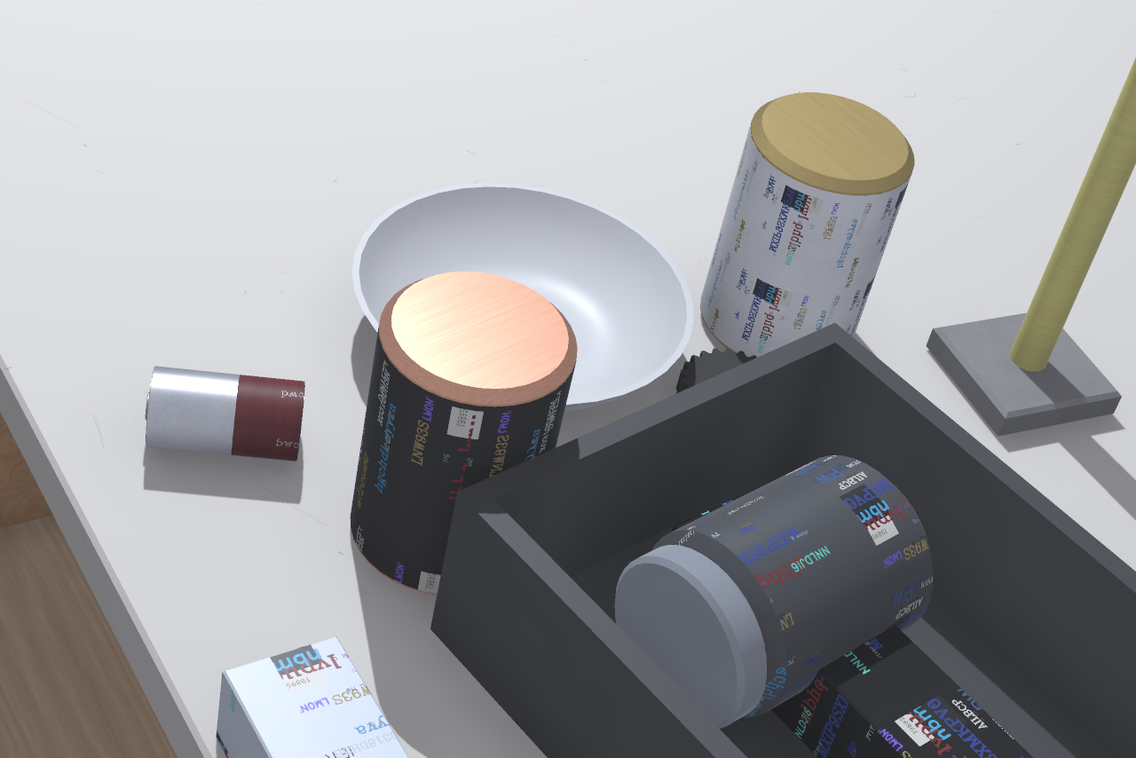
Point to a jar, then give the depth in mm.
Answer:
[777, 586], 714 mm

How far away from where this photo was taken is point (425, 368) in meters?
0.71

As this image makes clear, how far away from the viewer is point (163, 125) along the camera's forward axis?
98.0 cm

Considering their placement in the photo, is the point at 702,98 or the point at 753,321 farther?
the point at 702,98

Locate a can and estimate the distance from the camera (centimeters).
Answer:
(453, 410), 71.3 centimeters

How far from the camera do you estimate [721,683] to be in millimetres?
714

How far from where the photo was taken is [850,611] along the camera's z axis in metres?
0.73

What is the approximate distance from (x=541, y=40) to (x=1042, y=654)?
474 mm

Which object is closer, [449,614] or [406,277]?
[449,614]

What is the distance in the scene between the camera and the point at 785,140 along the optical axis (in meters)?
0.86

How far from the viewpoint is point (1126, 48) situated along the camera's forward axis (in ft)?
3.97

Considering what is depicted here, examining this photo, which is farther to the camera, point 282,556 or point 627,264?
point 627,264

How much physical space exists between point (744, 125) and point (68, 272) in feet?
1.24

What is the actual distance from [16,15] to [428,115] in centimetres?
21.9

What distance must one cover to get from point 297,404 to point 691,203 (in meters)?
0.29

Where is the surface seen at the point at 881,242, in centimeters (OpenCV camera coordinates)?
(13.9, -6.0, 88.6)

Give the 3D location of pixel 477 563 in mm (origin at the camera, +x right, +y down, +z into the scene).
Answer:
(-33, 67, 724)

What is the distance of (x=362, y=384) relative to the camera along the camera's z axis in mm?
865

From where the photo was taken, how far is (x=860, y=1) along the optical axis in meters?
1.20
